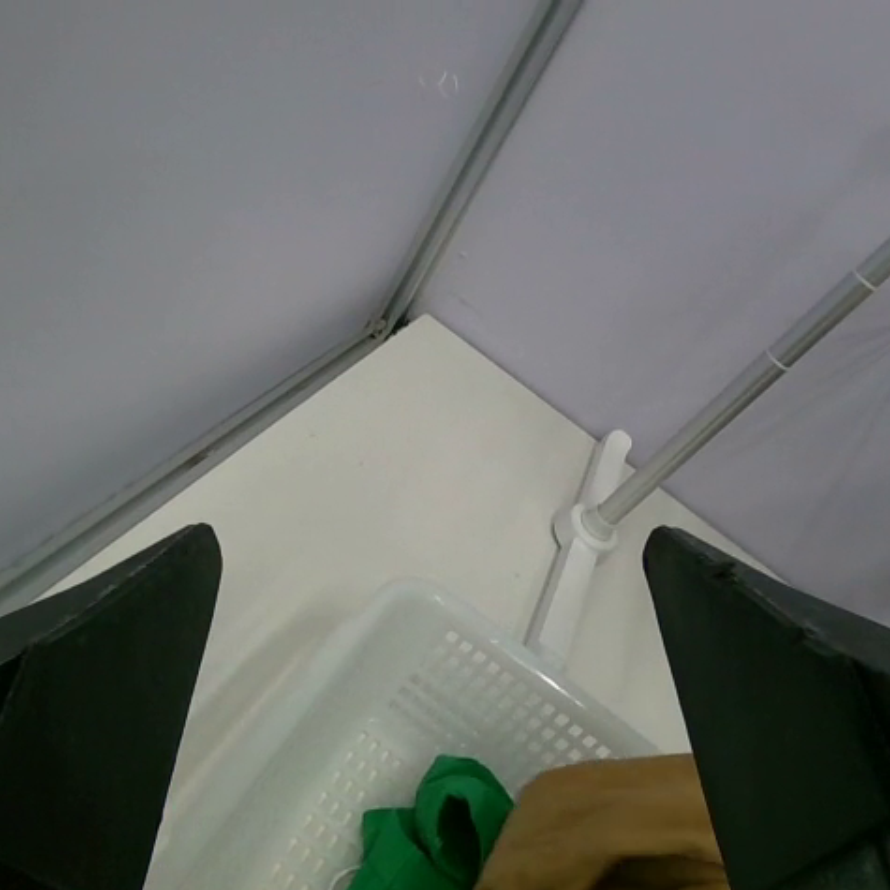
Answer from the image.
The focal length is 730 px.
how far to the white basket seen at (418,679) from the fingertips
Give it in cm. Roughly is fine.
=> Distance is 33 cm.
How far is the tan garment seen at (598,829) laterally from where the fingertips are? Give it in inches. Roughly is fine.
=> 3 in right to line up with the tan garment seen at (598,829).
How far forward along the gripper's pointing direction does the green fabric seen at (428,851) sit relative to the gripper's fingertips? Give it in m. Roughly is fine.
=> 0.01 m more.
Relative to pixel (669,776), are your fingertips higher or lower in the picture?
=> The fingertips are higher in the picture.
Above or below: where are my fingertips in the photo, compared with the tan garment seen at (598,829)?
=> In the photo, the fingertips are above the tan garment seen at (598,829).
